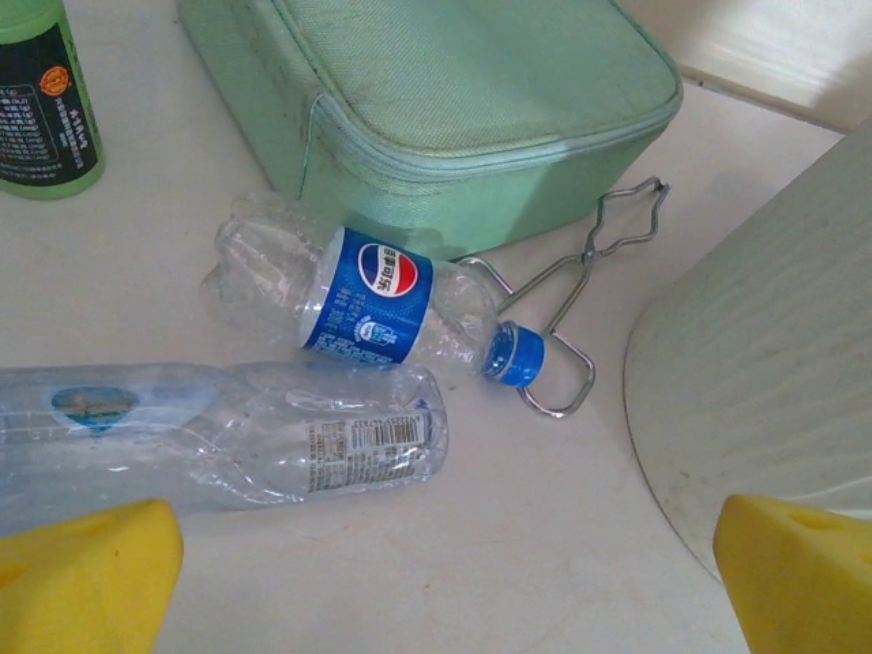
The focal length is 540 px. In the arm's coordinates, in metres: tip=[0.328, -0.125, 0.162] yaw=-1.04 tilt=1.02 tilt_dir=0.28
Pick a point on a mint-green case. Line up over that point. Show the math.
Mint-green case: pixel (450, 96)
Going straight down, the gripper lands at: (311, 587)
Offset right in the image ~ 0.024 m
Offset up in the image ~ 0.188 m
Image right, in the arm's axes = (cos(yaw), sin(yaw)) = (cos(-1.04), sin(-1.04)) = (0.506, -0.862)
Image up, in the arm's axes = (-sin(yaw), cos(yaw)) = (0.862, 0.506)
Move = offset right * image right + offset up * image up = 0.024 * (0.506, -0.862) + 0.188 * (0.862, 0.506) = (0.174, 0.074) m
Goal = tip + move = (0.328, -0.125) + (0.174, 0.074) = (0.502, -0.051) m
Length of the move = sqrt(0.174**2 + 0.074**2) = 0.189 m
Lined up to begin with (within 0.02 m)? 0.189 >= 0.02, so no
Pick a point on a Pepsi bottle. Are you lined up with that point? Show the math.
Pepsi bottle: pixel (384, 301)
Going straight down, the gripper lands at: (311, 587)
Offset right in the image ~ 0.009 m
Offset up in the image ~ 0.101 m
Image right, in the arm's axes = (cos(yaw), sin(yaw)) = (cos(-1.04), sin(-1.04)) = (0.506, -0.862)
Image up, in the arm's axes = (-sin(yaw), cos(yaw)) = (0.862, 0.506)
Move = offset right * image right + offset up * image up = 0.009 * (0.506, -0.862) + 0.101 * (0.862, 0.506) = (0.092, 0.043) m
Goal = tip + move = (0.328, -0.125) + (0.092, 0.043) = (0.420, -0.082) m
Length of the move = sqrt(0.092**2 + 0.043**2) = 0.102 m
Lined up (within 0.02 m)? 0.102 >= 0.02, so no
